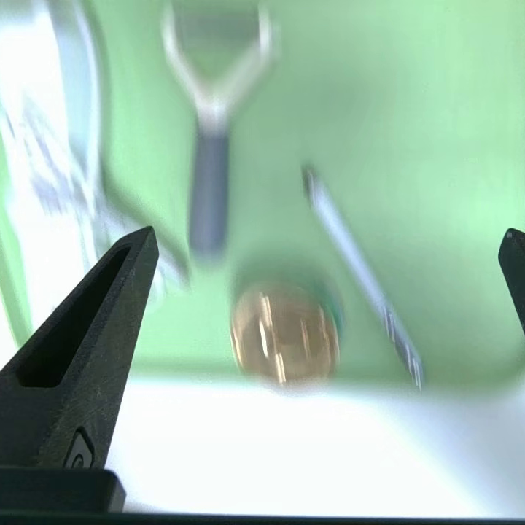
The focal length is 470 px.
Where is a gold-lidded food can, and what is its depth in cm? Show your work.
Location: (284, 327)
Opposite edges: (231, 334), (337, 334)
Span in the image = 337 − 231 = 106 px
Physical span ≈ 6.5 cm
Depth = focal length × physical span ÷ span in the image = 470 × 6.5 ÷ 106 = 28.8 cm
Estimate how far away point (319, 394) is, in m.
0.33
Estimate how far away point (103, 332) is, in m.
0.09
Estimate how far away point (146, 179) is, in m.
0.32
